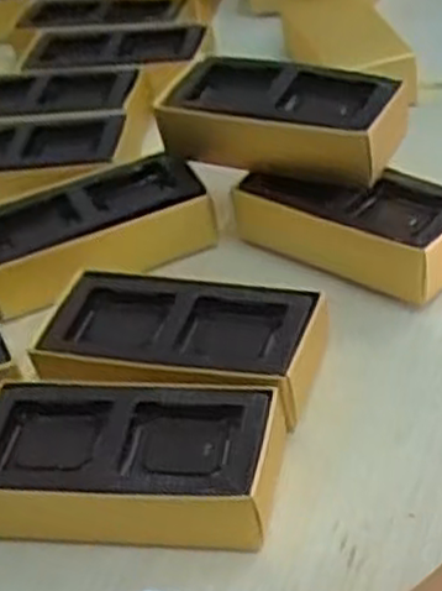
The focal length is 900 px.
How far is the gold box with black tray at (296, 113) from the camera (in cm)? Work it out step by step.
Endpoints: (157, 100), (405, 135)
True size ≈ 12.6 cm
Size in the image = √((405 − 157)² + (135 − 100)²) = 250 px
Depth = focal length × true size ÷ size in the image = 900 × 12.6 ÷ 250 = 45.4 cm
